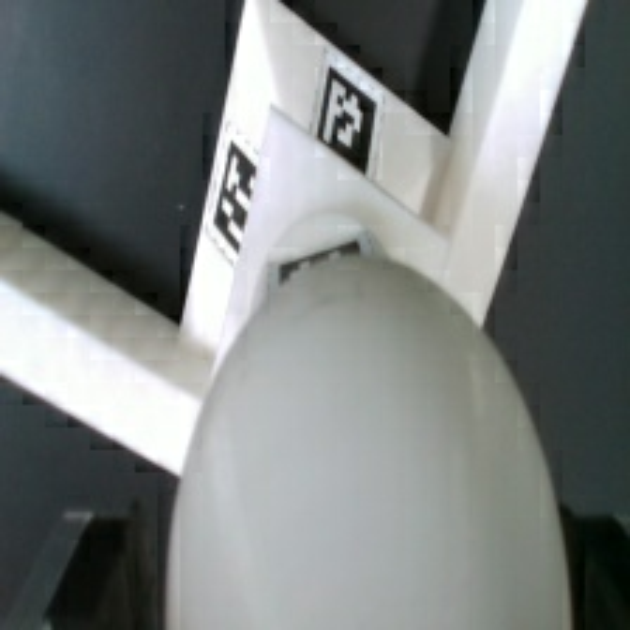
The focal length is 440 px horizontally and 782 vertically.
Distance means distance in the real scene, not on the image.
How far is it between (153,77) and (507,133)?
0.132 metres

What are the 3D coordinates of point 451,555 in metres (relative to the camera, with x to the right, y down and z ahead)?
(0.016, 0.016, 0.052)

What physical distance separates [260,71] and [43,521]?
6.13 inches

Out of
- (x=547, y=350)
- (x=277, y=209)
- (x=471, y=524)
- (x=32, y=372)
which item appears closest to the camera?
(x=471, y=524)

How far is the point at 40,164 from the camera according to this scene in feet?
0.576

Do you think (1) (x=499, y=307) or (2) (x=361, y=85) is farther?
(1) (x=499, y=307)

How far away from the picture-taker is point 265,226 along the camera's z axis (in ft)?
0.401

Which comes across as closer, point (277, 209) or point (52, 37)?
point (277, 209)

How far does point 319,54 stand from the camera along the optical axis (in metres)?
0.164

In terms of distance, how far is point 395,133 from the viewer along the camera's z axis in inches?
6.67

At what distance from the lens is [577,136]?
0.624 feet

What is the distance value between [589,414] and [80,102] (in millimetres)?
241

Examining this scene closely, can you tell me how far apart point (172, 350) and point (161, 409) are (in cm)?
1.7

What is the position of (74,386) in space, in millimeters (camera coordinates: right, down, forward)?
(-88, 16, 161)

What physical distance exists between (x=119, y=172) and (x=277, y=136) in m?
0.092

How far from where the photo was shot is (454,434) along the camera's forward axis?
0.055 meters

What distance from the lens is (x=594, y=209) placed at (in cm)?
19.7

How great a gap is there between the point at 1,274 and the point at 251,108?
93 millimetres

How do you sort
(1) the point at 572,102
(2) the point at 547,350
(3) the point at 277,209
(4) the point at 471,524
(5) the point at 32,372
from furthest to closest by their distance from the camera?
1. (2) the point at 547,350
2. (1) the point at 572,102
3. (5) the point at 32,372
4. (3) the point at 277,209
5. (4) the point at 471,524

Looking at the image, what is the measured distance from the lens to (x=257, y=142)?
16.1 cm

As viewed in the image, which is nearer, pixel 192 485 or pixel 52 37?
pixel 192 485

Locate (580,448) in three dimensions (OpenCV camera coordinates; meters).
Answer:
(0.130, 0.039, 0.222)

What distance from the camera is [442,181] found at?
0.178m
